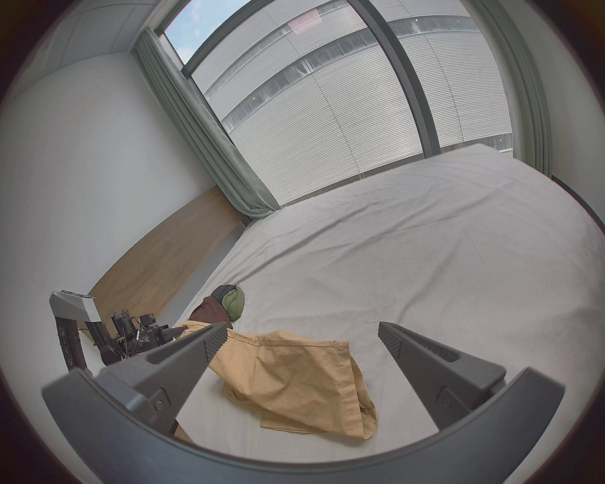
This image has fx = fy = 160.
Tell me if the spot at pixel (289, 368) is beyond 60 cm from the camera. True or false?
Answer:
False.
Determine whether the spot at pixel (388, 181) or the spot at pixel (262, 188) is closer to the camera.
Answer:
spot at pixel (388, 181)
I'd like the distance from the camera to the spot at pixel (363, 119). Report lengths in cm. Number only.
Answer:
90.3
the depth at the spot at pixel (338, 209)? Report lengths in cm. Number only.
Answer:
84.8
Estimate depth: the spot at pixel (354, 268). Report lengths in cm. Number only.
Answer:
47.7
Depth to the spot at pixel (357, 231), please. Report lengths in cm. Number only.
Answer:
60.9
